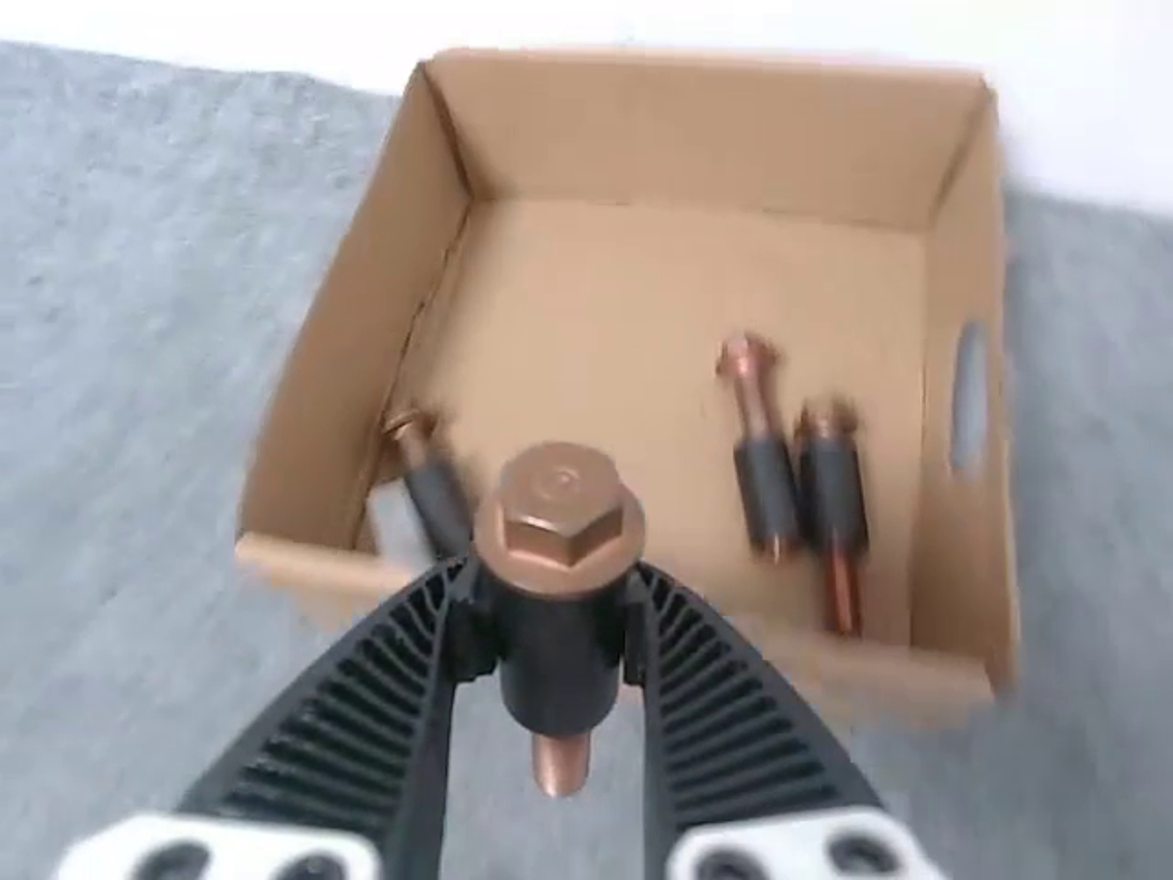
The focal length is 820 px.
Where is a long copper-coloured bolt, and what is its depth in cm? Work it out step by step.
Position in the image: (829, 459)
Edge pixels: (804, 521), (866, 515)
Apparent size = √((866 − 804)² + (521 − 515)²) = 62 px
Real size ≈ 1.9 cm
Depth = focal length × real size ÷ apparent size = 820 × 1.9 ÷ 62 = 25.1 cm
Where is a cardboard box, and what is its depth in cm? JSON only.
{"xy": [576, 219], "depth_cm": 34.1}
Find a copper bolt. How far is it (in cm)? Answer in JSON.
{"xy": [559, 756], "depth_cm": 13.5}
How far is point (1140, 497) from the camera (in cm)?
27.3
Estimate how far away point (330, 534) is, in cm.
26.0
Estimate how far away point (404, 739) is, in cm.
9.0
